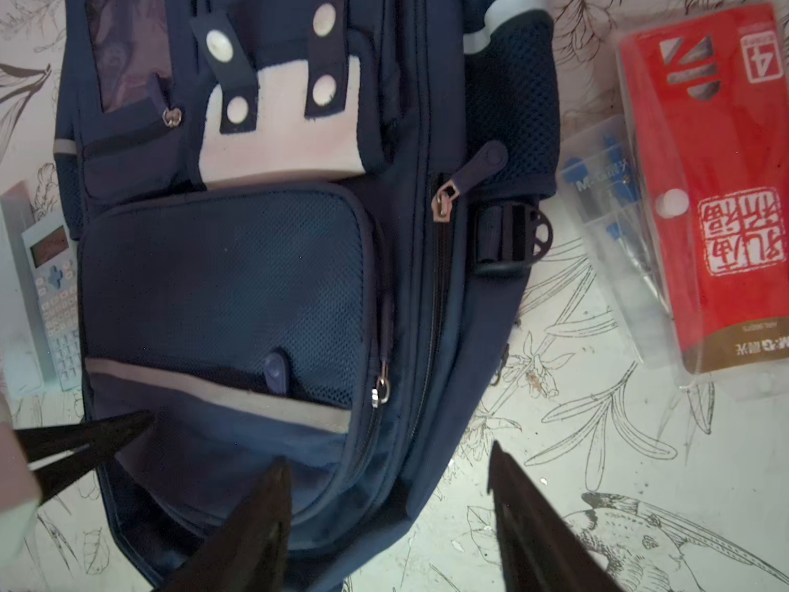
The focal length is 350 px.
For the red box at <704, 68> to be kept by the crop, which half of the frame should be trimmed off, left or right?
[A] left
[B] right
[A]
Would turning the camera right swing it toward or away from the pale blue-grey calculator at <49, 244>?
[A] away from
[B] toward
[A]
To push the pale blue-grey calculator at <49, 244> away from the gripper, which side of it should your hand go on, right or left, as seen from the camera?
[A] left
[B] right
[B]
